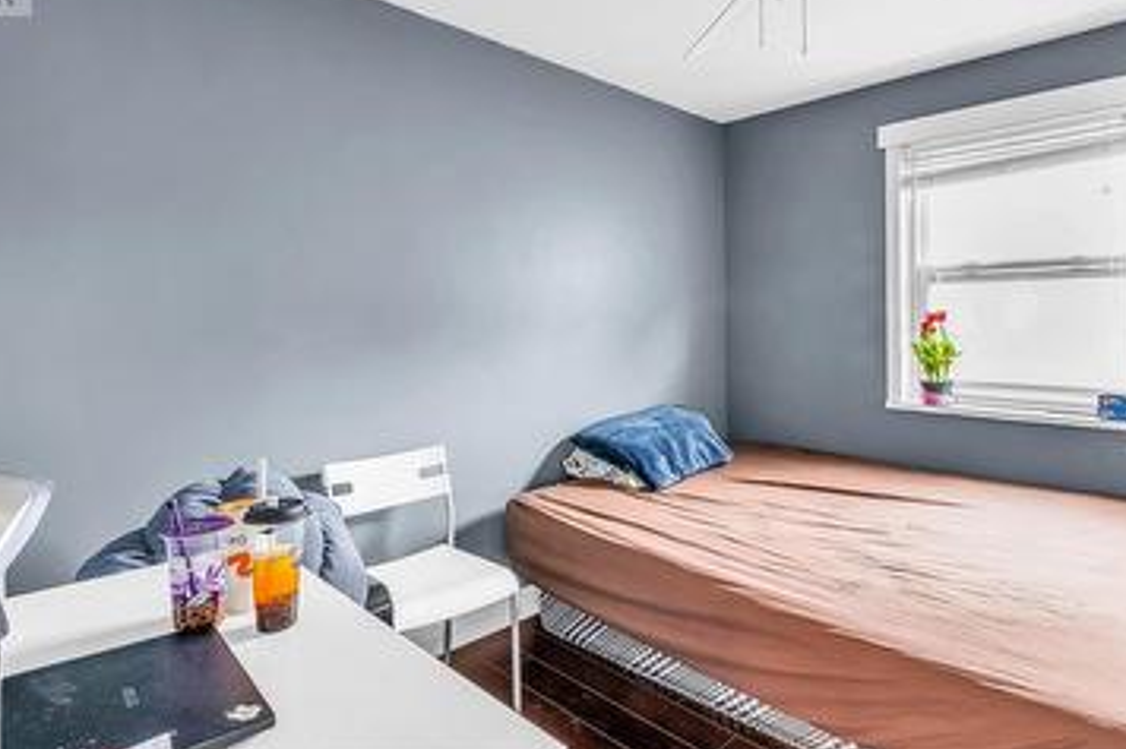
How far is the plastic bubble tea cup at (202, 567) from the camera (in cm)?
104.2
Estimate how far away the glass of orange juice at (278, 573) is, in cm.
108.8
